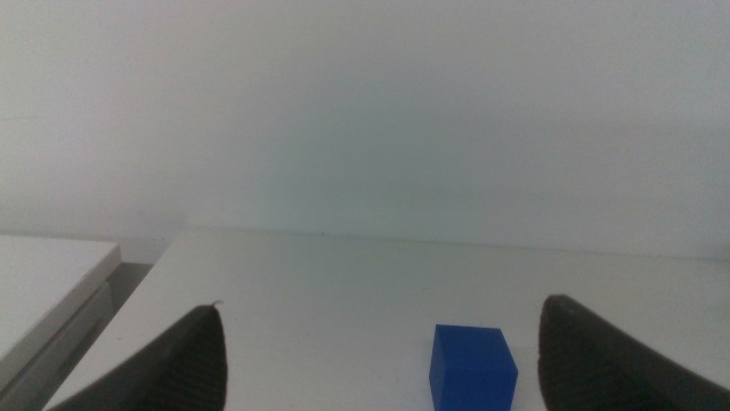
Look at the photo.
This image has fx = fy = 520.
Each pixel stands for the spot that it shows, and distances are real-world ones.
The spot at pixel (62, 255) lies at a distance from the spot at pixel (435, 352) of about 42 cm.
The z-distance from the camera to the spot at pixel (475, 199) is 63 cm.
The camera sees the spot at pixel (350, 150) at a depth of 61 cm.
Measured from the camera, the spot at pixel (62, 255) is 56 cm away.
